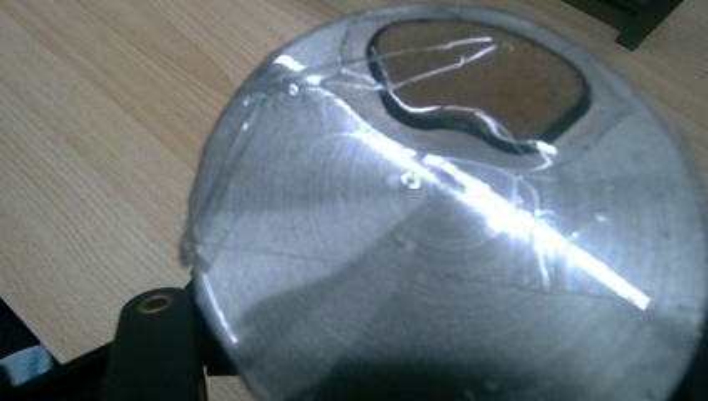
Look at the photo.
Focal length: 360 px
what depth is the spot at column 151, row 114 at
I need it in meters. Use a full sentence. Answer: Relative to the camera, the spot at column 151, row 114 sits at a depth of 0.222 meters.
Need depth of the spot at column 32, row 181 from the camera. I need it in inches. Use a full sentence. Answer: The spot at column 32, row 181 has a depth from the camera of 8.1 inches.
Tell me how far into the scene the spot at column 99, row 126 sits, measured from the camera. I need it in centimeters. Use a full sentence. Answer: The spot at column 99, row 126 appears at a camera distance of 21.9 centimeters.
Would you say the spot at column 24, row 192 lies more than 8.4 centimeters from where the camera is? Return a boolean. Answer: true
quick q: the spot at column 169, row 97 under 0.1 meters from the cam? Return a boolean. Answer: false
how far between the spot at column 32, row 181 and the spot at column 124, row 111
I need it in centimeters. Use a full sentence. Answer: As the crow flies, the spot at column 32, row 181 to the spot at column 124, row 111 is 6.3 centimeters.
